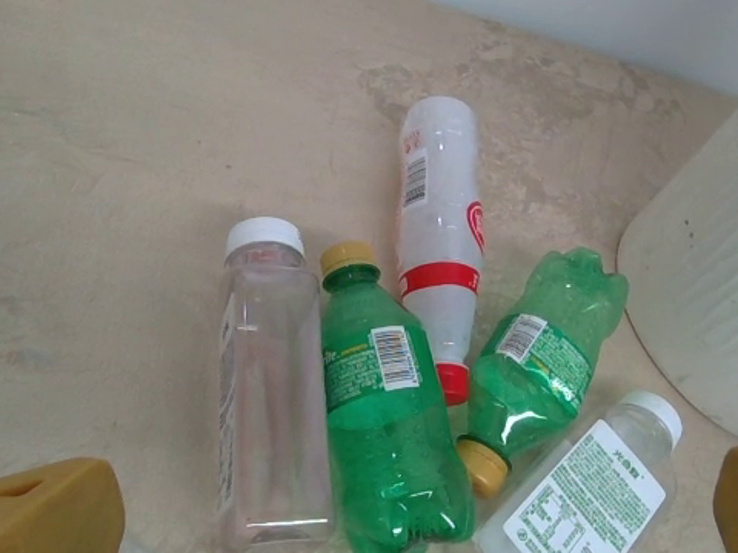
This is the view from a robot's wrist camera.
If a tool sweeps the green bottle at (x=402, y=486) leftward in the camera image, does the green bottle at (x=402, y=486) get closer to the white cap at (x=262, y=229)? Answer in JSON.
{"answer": "yes"}

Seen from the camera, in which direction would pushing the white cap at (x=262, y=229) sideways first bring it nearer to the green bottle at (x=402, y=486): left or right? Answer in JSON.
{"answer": "right"}

